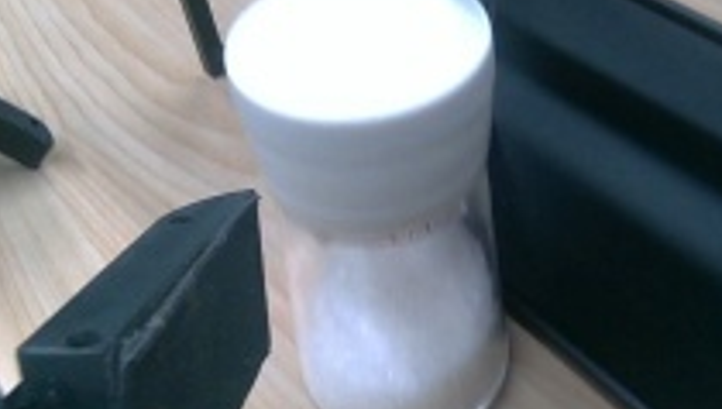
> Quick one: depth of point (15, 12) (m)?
~0.417m
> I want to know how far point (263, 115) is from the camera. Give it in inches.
~5.5in
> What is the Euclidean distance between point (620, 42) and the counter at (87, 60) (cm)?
~25.4cm
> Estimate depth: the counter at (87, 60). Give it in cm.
~37.9cm
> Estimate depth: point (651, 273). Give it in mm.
~239mm
